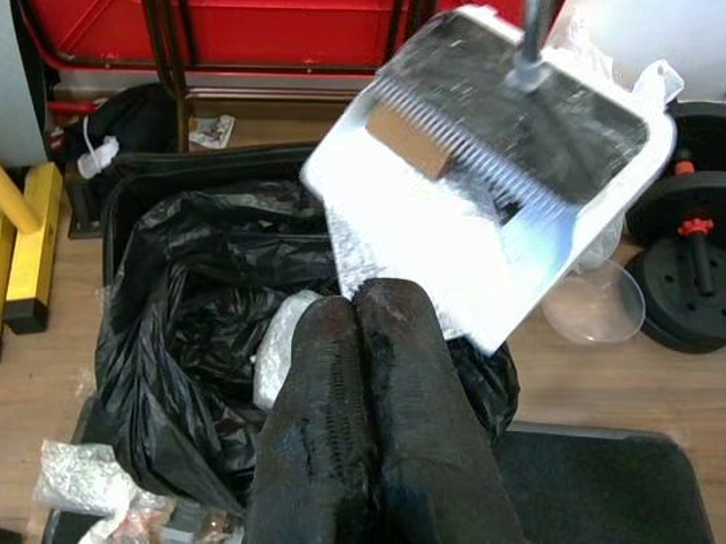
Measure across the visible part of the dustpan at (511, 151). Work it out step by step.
Actual size: about 22.7 cm
Endpoints: (402, 49), (599, 233)
Size in the image = sqrt((599 - 402)^2 + (233 - 49)^2) = 270 px
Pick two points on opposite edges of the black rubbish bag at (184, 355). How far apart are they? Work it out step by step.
Actual size: about 39.3 cm
Endpoints: (133, 477), (258, 180)
Size in the image = sqrt((258 - 133)^2 + (477 - 180)^2) = 322 px
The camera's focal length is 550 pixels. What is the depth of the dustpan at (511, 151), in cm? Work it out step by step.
Depth = focal length * actual size / size in the image = 550 * 22.7 / 270 = 46.2 cm
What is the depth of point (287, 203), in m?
0.739
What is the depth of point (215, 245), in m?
0.764
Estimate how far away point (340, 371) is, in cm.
7.1
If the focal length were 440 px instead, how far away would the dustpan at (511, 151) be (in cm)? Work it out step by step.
Depth = focal length * actual size / size in the image = 440 * 22.7 / 270 = 37.0 cm
